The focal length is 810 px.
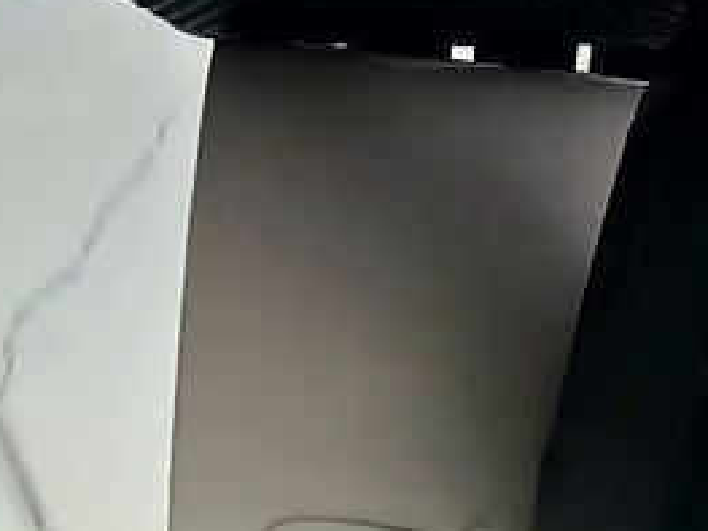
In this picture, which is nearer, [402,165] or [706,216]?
[706,216]

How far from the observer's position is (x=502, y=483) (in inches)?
3.74

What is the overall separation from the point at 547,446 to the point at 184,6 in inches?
2.34

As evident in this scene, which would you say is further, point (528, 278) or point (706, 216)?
point (528, 278)

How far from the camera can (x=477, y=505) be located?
0.096 meters

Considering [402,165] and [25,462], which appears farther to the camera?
[25,462]

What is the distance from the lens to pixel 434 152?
94 millimetres

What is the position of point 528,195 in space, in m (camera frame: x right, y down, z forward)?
(0.020, -0.008, 0.093)

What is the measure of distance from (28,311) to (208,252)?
0.745 meters

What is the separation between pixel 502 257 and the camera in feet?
0.306

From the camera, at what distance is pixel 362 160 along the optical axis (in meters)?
0.094

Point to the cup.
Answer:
(383,295)

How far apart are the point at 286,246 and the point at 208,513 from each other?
0.107 feet

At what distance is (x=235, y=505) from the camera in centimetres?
10.1

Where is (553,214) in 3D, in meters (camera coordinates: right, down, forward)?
(0.023, -0.006, 0.093)

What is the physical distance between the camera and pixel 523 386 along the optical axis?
0.094 metres

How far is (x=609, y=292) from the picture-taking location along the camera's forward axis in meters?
0.071
